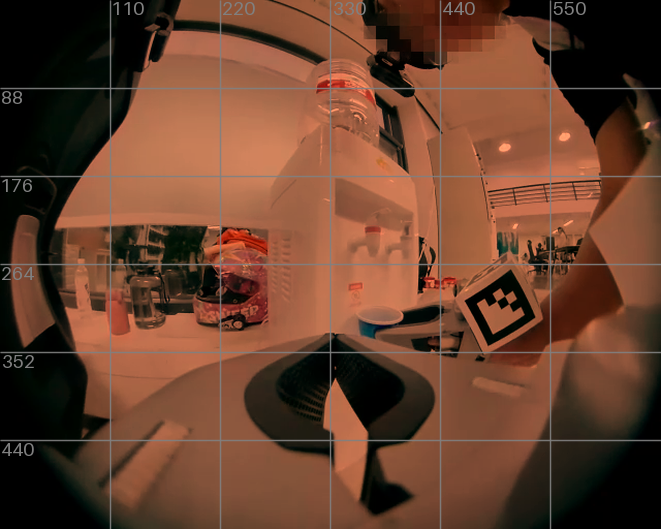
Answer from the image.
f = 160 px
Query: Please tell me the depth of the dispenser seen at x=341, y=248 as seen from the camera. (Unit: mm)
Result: It's 236 mm away.
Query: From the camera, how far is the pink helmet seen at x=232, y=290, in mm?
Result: That's 396 mm.
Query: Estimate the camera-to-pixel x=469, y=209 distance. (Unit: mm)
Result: Maybe 931 mm.
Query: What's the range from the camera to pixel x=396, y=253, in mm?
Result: Around 331 mm.
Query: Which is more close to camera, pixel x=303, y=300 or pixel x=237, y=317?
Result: Pixel x=303, y=300 is closer.
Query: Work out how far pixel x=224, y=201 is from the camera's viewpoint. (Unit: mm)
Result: Estimated at 606 mm.
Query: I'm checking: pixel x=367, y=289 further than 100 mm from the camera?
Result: yes
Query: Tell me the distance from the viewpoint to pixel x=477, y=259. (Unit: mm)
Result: It's about 893 mm away.
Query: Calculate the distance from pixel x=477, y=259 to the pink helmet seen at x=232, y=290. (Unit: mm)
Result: About 1431 mm apart.
